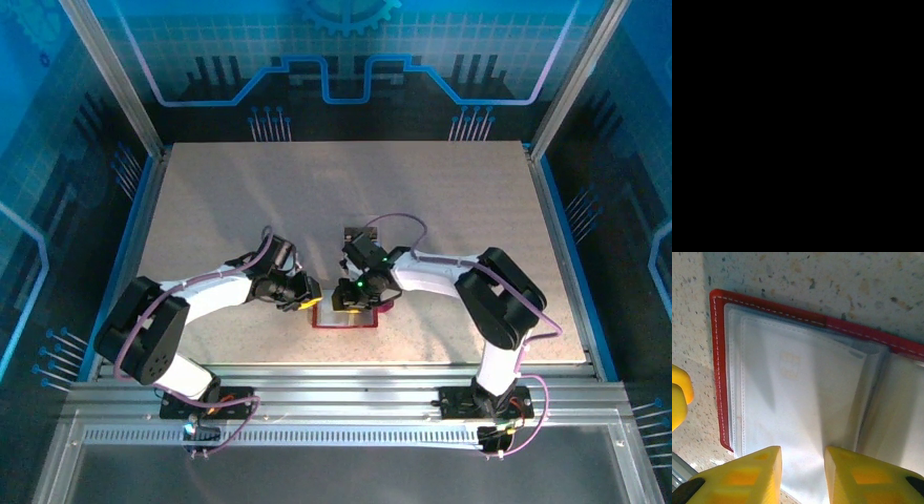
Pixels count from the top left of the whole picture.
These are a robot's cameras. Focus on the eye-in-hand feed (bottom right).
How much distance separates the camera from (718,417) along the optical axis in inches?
5.42

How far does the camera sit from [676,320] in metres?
0.133

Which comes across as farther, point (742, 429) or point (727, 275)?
point (742, 429)

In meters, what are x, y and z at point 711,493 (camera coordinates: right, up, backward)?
(-0.024, -0.032, -0.057)

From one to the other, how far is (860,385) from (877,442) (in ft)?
0.086

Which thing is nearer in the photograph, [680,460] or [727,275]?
[727,275]

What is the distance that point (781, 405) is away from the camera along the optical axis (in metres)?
0.097

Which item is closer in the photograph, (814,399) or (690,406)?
(814,399)

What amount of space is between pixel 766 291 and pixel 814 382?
0.044 metres

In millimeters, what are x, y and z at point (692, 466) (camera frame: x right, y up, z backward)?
(-111, -93, -215)

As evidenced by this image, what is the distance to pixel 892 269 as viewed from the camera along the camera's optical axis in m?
0.062

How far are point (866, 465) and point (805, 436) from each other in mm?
33

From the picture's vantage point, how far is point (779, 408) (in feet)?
0.324

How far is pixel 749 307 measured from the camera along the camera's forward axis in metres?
0.093

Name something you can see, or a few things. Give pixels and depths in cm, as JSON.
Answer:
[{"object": "pale credit card", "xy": [790, 367], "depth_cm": 8.6}]

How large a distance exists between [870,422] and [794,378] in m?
0.035

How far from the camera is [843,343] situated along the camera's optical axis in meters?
0.071

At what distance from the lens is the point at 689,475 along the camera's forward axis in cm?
23.6
